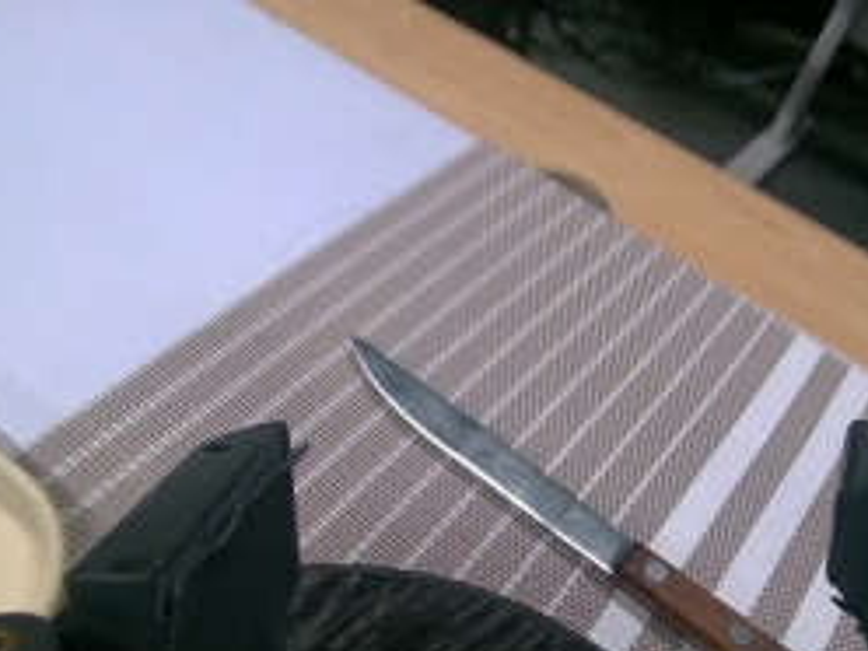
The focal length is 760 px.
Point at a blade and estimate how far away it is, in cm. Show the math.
Pixel: (432, 414)
Endpoints: (361, 362), (621, 557)
Size in pixels = √((621 - 361)² + (557 - 362)²) = 325 px
True size ≈ 10.1 cm
Depth = focal length · true size / size in pixels = 760 · 10.1 / 325 = 23.6 cm
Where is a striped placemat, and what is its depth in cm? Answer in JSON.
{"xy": [670, 397], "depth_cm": 26.0}
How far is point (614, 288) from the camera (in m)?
0.28
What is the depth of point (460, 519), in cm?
22.0
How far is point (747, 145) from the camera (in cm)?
154.4
